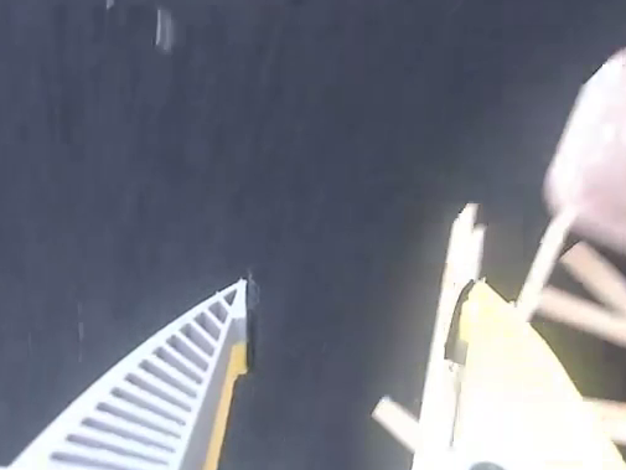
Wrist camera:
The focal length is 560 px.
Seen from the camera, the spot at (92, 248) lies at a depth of 9.8 in.
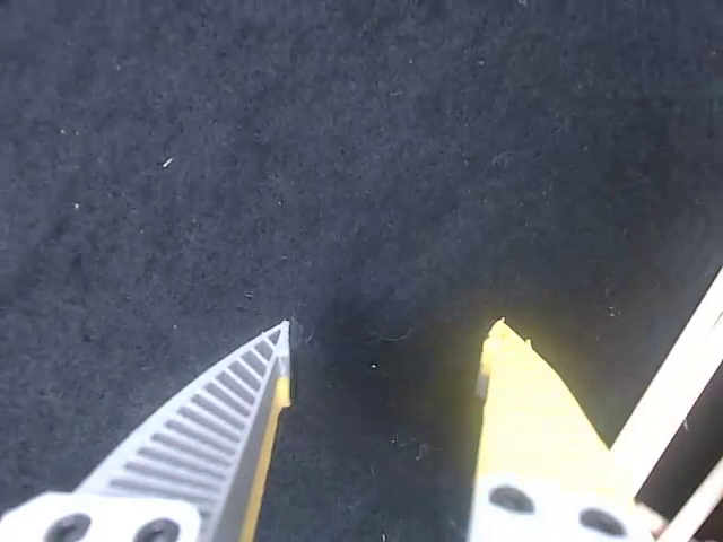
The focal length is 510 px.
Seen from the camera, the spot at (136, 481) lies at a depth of 3.1 in.
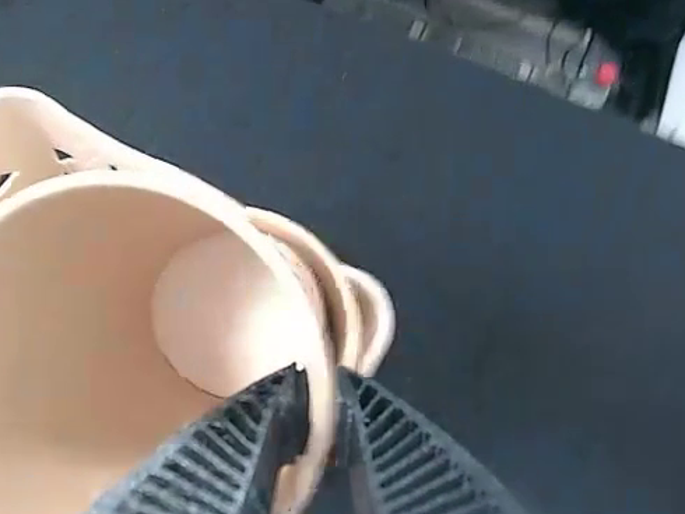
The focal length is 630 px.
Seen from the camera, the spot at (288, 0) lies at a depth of 15.2 in.
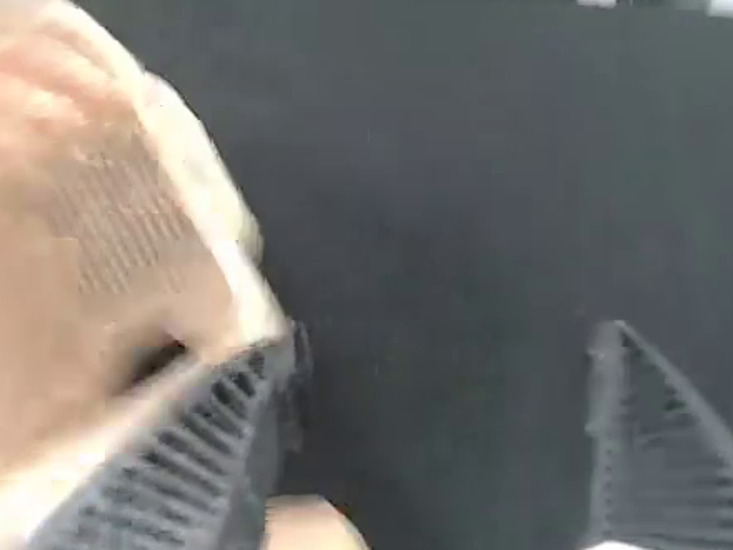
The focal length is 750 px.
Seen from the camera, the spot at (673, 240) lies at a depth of 12.5 in.
